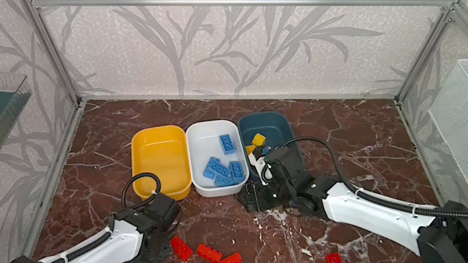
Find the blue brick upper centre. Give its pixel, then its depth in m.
(220, 180), 1.004 m
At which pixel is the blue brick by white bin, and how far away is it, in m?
(236, 168), 1.009 m
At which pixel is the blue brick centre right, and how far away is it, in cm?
(214, 167), 99.2 cm
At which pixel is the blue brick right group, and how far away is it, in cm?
(227, 142), 107.4 cm
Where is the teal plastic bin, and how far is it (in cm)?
(277, 127), 112.5 cm
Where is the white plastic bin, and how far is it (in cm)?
(204, 142), 109.4 cm
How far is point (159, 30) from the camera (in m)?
1.062
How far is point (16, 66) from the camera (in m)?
0.948
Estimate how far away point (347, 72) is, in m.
1.202
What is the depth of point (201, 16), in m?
1.026
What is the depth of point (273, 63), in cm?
117.0
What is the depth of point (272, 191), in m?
0.762
